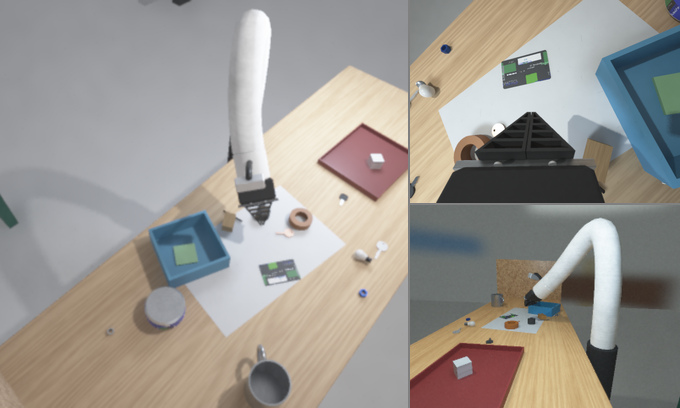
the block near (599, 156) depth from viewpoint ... 6 inches
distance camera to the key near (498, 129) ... 8 inches
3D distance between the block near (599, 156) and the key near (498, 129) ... 6 inches
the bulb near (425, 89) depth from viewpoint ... 9 inches
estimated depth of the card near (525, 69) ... 9 inches
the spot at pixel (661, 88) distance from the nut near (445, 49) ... 15 inches
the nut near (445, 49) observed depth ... 10 inches
